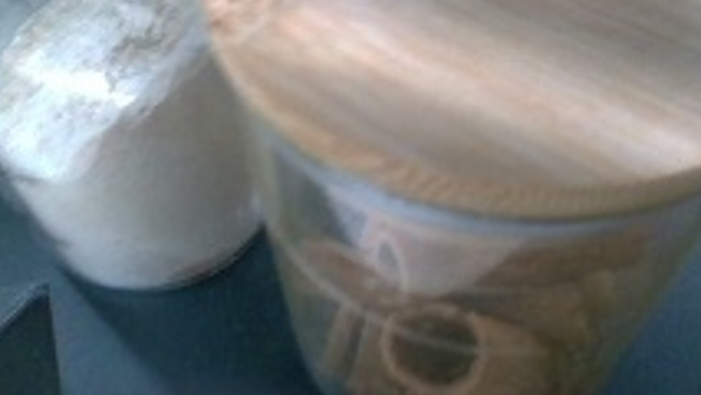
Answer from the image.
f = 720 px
Hey, which is nearer the camera, point column 370, row 258 or the white-powder jar at pixel column 110, row 149?
(1) the white-powder jar at pixel column 110, row 149
(2) point column 370, row 258
Answer: 2
How far into the scene is point column 492, row 143, counting from the camera?
(1) 2.9 centimeters
(2) 6.4 centimeters
(3) 4.3 centimeters
(4) 2.0 centimeters
Answer: 2
How far are point column 337, row 116 and the white-powder jar at pixel column 110, row 149 from each other?
(1) 6.2 centimeters
(2) 12.6 centimeters
(3) 25.4 centimeters
Answer: 1
What's the spatial distance between point column 106, row 248 and the wood-lidded jar at pixel column 505, row 149?
(1) 34.0 centimeters
(2) 9.6 centimeters
(3) 63.8 centimeters
(4) 18.1 centimeters
Answer: 2
Under 13 centimeters from the camera, the wood-lidded jar at pixel column 505, row 149?
(1) Yes
(2) No
Answer: 1
Give me the depth of point column 393, row 136.
(1) 6.5 centimeters
(2) 4.3 centimeters
Answer: 1
